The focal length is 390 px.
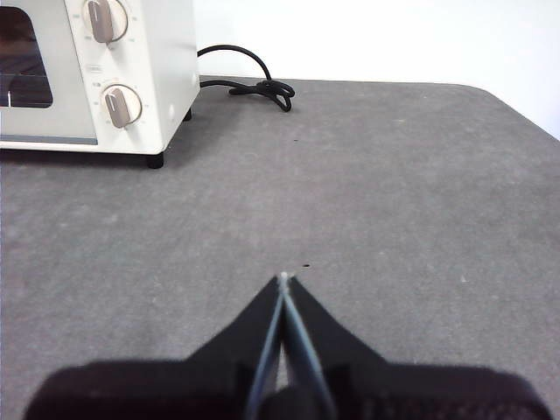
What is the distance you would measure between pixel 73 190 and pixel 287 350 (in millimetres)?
354

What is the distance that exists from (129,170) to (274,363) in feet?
1.229

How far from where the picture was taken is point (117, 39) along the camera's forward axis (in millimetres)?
345

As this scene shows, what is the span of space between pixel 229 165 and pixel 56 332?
25.2cm

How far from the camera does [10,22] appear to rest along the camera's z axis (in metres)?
0.338

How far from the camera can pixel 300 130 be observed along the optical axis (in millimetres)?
551

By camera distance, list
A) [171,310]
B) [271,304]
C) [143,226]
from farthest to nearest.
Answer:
1. [143,226]
2. [171,310]
3. [271,304]

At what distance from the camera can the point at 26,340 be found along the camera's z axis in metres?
0.247

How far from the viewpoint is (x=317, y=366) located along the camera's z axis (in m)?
0.078

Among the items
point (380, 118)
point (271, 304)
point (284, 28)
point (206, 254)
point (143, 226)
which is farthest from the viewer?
point (284, 28)

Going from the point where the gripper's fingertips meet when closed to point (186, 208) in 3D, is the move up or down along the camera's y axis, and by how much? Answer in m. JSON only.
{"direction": "up", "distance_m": 0.026}

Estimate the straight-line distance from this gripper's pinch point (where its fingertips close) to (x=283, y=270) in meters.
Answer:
0.180

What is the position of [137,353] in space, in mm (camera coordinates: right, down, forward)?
(-92, 90, 244)

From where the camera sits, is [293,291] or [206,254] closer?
[293,291]

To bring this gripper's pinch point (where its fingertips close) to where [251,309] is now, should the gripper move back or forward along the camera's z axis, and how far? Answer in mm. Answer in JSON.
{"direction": "back", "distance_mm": 32}

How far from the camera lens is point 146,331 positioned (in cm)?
25.8

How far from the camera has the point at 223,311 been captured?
27.5cm

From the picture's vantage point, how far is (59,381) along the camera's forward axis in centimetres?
5.4

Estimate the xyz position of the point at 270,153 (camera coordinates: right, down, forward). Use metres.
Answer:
(-0.020, -0.068, 0.486)

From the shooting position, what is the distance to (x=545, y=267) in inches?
12.97

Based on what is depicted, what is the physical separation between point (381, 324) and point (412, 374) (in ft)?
0.750

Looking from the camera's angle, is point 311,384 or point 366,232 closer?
point 311,384

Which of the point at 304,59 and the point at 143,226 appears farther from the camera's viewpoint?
the point at 304,59

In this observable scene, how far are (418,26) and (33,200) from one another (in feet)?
2.192

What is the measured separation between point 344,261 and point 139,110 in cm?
24.0

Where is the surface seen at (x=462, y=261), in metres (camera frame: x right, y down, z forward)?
(0.147, 0.044, 0.331)

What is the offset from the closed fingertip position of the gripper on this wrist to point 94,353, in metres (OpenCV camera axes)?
(-0.118, 0.063, 0.109)
